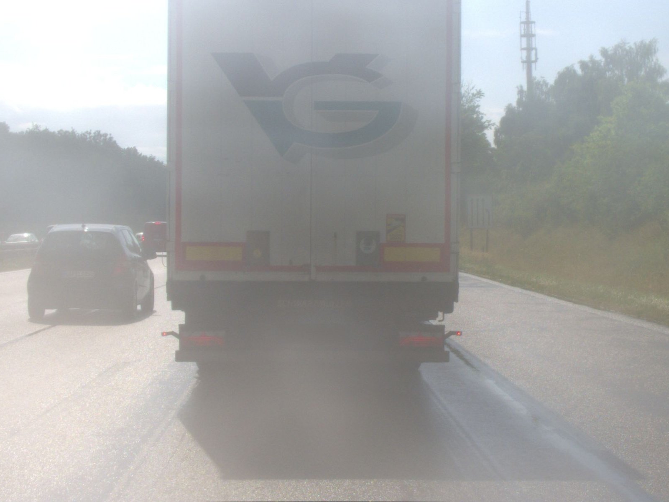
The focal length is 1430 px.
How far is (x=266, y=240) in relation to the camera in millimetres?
12408

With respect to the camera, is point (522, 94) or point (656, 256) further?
point (656, 256)

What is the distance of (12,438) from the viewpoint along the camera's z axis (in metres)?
10.4

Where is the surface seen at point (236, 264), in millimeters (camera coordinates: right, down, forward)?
(-836, 114, 12177)

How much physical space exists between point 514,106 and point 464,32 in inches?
30.4

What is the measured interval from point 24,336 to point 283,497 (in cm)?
1216

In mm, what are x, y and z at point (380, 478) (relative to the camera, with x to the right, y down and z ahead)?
(284, 1384, 8797)

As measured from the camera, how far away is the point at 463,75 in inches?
481

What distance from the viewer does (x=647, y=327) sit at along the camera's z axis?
22.5m

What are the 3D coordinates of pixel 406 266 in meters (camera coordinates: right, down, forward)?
(0.61, 0.13, 12.22)

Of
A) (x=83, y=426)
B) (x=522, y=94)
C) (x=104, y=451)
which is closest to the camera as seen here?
(x=104, y=451)

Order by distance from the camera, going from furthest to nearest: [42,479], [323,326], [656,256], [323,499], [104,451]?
1. [656,256]
2. [323,326]
3. [104,451]
4. [42,479]
5. [323,499]

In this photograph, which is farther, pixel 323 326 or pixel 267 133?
pixel 323 326

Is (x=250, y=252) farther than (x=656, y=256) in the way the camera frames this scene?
No

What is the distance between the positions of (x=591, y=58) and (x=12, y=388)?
19.9ft

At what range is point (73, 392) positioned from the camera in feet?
42.9

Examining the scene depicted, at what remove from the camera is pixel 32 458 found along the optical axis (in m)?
9.40

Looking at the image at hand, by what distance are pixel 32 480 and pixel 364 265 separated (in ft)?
14.9

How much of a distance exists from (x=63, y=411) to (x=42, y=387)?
1505 mm

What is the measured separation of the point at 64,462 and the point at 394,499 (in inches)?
90.3

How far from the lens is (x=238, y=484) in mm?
8600

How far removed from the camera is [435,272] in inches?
481

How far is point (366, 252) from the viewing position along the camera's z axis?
1248cm
